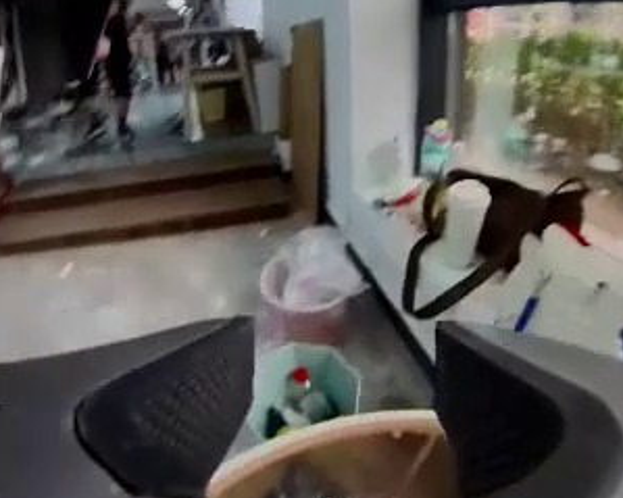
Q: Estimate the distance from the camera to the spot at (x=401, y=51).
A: 32.8 in
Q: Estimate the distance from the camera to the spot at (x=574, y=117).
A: 24.1 in
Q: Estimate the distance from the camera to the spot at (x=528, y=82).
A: 27.8 in
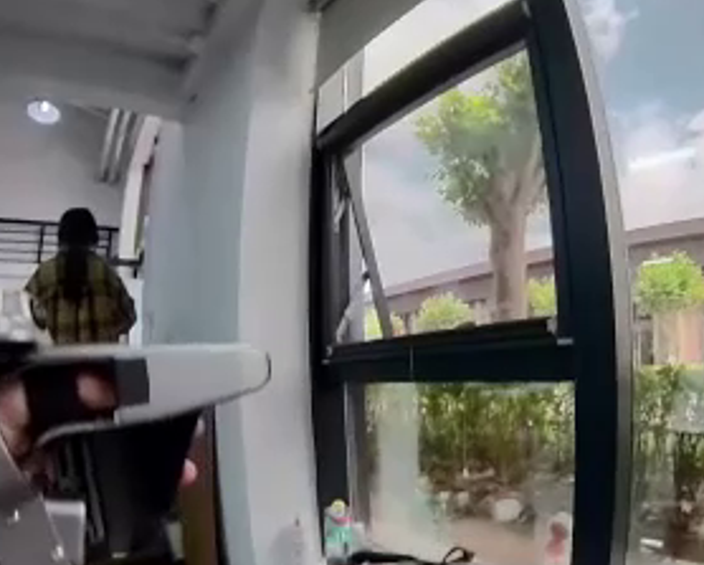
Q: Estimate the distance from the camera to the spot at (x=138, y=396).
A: 5.2 in
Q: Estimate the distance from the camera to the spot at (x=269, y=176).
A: 51.4 in
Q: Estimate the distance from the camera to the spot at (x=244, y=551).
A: 41.5 in
